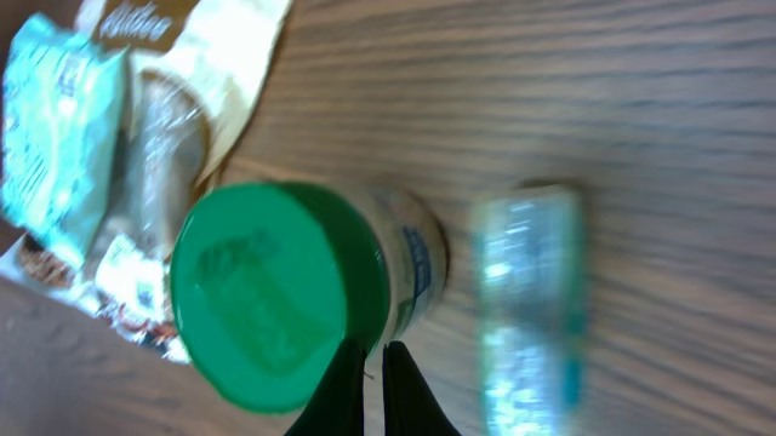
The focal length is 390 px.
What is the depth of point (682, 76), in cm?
13.2
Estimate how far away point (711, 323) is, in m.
0.131
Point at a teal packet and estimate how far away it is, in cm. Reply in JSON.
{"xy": [63, 79], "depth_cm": 20.6}
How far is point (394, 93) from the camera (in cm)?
17.8
